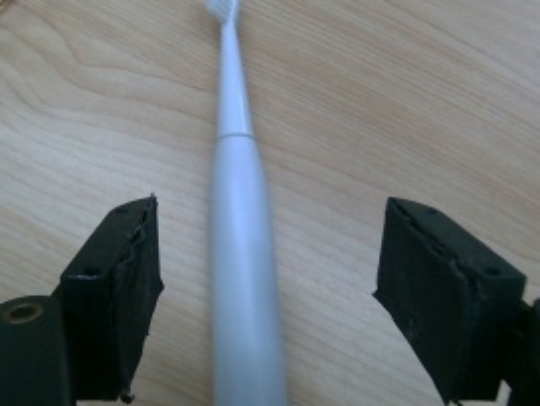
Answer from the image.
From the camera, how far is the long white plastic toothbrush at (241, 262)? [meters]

Roughly 0.160 meters.

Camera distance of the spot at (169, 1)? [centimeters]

Roughly 20.7 centimeters.

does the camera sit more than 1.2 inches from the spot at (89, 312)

Yep.

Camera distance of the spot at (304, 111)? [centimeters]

Roughly 19.8 centimeters.

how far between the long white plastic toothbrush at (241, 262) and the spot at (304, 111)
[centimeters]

Roughly 7.8 centimeters.

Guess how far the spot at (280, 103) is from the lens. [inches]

Roughly 7.8 inches.

